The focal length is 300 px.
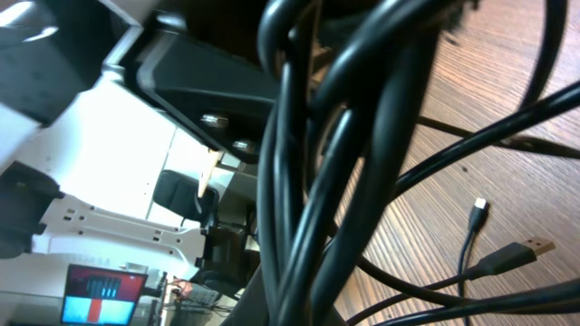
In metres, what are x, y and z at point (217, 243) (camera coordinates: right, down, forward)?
(-0.104, 0.120, 0.435)

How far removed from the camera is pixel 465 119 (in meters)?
0.290

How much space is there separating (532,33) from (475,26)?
65 mm

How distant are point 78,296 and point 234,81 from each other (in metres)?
1.719

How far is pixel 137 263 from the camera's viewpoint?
1.270 feet

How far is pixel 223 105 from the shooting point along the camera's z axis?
9.9 cm

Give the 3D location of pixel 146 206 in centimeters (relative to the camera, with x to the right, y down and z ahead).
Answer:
(-138.2, 42.8, 287.6)

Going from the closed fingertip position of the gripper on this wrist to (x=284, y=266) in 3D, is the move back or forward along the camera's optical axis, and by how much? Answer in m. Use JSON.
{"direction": "back", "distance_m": 0.031}

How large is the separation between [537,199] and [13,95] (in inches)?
14.33

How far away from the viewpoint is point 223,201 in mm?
2905

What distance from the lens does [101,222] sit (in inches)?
14.44

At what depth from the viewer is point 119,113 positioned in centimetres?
247.0

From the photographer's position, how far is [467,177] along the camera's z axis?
0.888 ft

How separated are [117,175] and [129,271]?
155.5cm

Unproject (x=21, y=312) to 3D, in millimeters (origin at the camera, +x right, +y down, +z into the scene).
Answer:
(-2387, 1352, 2623)

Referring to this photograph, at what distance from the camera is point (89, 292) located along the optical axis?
1.363 metres

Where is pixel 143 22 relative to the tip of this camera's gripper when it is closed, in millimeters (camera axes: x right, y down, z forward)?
(-55, -89, 17)

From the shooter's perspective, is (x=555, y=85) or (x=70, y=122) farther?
(x=70, y=122)

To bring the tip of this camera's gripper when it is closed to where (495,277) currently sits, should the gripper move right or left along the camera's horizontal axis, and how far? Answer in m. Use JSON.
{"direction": "right", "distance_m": 0.162}

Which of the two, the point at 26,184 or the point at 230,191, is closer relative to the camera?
the point at 26,184

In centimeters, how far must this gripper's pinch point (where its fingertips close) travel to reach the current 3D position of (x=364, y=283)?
28.8

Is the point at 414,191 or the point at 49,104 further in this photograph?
the point at 414,191

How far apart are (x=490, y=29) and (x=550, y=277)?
0.236 m

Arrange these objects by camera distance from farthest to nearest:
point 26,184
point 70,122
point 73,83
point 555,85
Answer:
point 70,122, point 26,184, point 555,85, point 73,83

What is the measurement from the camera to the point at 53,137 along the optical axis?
2397 millimetres

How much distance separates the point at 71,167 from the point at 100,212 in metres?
2.704

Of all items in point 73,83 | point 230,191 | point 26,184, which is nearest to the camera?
point 73,83
